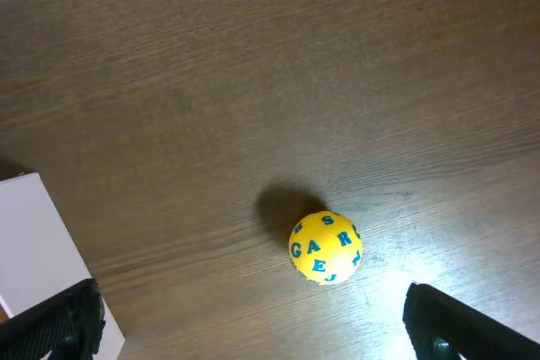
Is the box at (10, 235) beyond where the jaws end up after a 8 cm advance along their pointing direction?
Yes
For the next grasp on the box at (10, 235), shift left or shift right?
For the box at (10, 235), it's left.
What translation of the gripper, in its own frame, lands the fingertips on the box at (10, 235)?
Go 17.8 cm left, 6.1 cm down and 11.9 cm forward.
